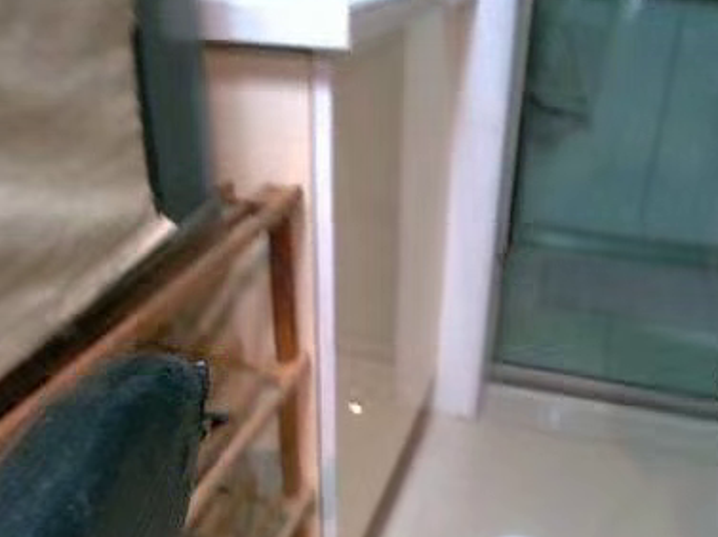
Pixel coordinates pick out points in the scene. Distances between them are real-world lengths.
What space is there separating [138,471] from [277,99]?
0.634 metres

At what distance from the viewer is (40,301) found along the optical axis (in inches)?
16.39

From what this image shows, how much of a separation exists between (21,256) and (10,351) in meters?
0.048

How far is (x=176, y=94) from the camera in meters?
0.525

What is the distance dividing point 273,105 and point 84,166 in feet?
0.890

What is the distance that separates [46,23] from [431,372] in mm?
923

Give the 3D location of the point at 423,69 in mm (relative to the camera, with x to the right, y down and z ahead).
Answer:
(78, -233, 916)

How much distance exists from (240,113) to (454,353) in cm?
67.5

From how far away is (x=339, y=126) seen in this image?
70.4 centimetres

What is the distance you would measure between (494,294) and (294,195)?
0.622 meters

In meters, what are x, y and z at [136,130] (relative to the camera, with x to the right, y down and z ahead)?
(-0.136, -0.084, 0.487)

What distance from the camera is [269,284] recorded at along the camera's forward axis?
0.740 metres

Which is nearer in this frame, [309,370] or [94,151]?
[94,151]

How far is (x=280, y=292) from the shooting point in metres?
0.744

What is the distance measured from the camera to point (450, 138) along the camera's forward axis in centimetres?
108.0

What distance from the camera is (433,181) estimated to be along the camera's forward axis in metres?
1.036

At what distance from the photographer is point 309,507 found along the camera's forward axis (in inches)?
34.11

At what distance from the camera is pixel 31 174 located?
40.5 cm

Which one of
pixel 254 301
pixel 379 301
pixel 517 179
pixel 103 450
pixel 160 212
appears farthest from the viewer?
pixel 517 179

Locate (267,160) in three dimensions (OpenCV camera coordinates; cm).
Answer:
(-8.1, -9.7, 71.2)

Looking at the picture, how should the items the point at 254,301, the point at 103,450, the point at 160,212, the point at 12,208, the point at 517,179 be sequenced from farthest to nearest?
the point at 517,179 > the point at 254,301 > the point at 160,212 > the point at 12,208 > the point at 103,450

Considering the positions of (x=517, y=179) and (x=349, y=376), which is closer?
(x=349, y=376)

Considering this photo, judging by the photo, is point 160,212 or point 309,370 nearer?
point 160,212
